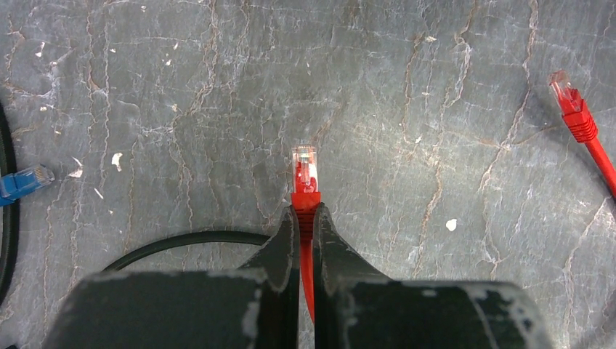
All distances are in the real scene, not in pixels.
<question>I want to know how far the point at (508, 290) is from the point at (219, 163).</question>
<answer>0.172 m.</answer>
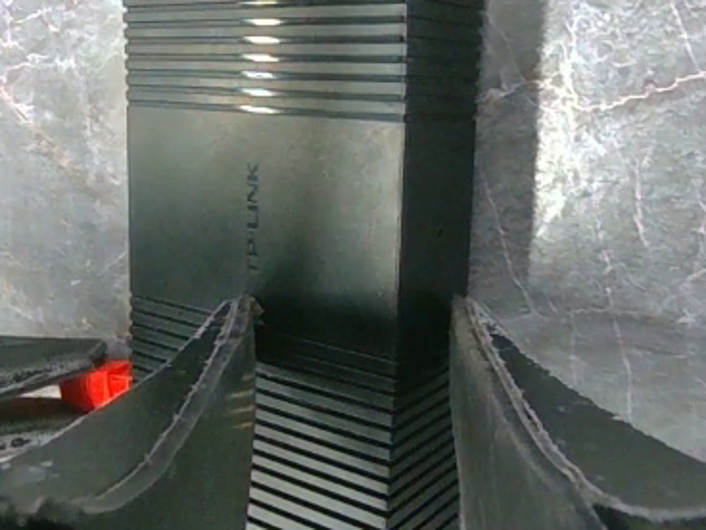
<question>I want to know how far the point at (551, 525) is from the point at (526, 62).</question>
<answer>0.095 m.</answer>
